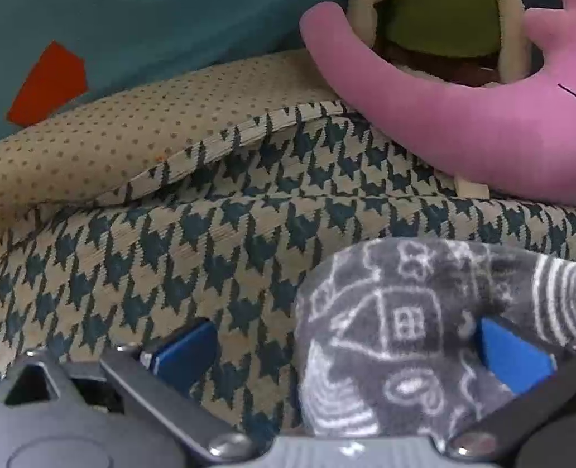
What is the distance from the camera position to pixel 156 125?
0.212 m

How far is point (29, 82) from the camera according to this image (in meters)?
0.211

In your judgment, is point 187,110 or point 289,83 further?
point 289,83

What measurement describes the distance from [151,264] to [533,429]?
17.1 centimetres

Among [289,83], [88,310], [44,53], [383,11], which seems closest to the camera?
[88,310]

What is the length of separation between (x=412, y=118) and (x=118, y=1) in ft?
0.671

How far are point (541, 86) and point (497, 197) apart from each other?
0.081m

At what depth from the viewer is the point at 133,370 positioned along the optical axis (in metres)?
0.085

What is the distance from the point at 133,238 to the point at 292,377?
10.0cm

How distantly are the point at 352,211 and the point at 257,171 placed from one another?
0.070m

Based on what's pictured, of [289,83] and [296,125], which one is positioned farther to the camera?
[289,83]

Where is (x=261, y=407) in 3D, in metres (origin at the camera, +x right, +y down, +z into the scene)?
(-0.012, 0.068, 0.155)

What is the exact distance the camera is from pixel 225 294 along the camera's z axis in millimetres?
186

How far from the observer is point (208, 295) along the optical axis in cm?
18.5

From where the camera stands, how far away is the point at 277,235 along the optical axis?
0.196 meters

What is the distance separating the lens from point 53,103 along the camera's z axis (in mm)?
226

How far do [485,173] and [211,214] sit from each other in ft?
0.525

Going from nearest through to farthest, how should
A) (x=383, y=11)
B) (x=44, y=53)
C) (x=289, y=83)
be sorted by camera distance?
(x=44, y=53) → (x=289, y=83) → (x=383, y=11)

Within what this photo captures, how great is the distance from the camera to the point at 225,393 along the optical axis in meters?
0.157

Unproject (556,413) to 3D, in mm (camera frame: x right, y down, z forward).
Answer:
(48, 34, 60)

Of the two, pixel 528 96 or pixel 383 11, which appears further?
pixel 383 11

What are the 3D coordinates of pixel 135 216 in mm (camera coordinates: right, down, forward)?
(-77, -8, 200)

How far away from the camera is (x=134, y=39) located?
24.0 centimetres
